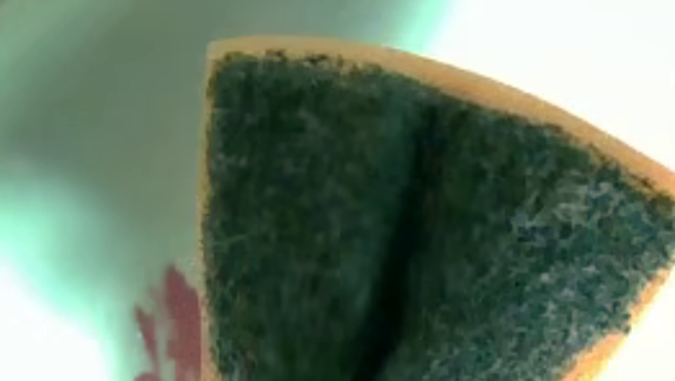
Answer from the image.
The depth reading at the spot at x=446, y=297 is 0.090 metres.
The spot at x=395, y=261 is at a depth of 0.091 metres.
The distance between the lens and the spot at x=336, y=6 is 0.138 metres.
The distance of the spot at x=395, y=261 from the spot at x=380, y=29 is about 0.062 metres.
